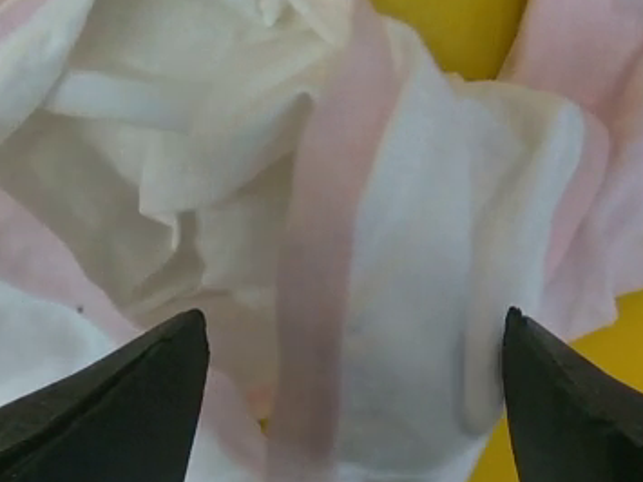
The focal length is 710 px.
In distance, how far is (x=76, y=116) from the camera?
0.17 m

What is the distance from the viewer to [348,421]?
15.4 centimetres

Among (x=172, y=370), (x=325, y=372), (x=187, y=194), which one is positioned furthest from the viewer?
(x=187, y=194)

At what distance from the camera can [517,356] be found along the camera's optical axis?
13.1cm

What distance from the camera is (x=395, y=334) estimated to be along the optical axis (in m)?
0.15

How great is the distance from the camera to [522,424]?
0.411 feet

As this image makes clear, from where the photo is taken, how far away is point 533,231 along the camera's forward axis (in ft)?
0.53

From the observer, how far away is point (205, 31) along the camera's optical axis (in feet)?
0.54

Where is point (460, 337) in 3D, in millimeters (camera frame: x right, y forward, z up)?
(31, 155, -21)

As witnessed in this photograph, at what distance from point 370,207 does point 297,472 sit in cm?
6.2

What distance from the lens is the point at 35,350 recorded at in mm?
169

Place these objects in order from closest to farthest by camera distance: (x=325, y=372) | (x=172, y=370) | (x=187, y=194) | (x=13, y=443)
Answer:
1. (x=13, y=443)
2. (x=172, y=370)
3. (x=325, y=372)
4. (x=187, y=194)

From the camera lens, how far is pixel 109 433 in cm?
10.0

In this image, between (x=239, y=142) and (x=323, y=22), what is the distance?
0.107 ft

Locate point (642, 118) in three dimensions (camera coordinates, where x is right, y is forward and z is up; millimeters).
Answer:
(81, 173, 31)

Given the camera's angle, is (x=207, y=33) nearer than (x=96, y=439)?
No

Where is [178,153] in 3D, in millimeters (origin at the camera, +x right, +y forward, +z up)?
(-34, 172, 21)

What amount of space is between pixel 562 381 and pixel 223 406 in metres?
0.10

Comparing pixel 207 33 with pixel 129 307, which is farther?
pixel 129 307

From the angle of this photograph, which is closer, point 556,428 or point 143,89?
point 556,428

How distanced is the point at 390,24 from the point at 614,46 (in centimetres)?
6.2

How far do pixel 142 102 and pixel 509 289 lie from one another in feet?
0.31
